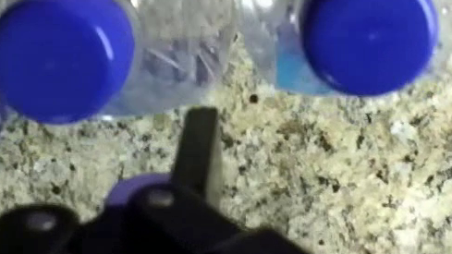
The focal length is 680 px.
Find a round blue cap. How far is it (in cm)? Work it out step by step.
Pixel: (367, 16)
Edge pixels: (300, 23), (437, 23)
Size in the image = 437 - 300 = 137 px
Real size ~ 2.9 cm
Depth = focal length * real size / size in the image = 680 * 2.9 / 137 = 14.4 cm
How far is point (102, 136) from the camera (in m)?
0.345
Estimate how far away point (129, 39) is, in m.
0.152
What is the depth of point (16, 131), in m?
0.346
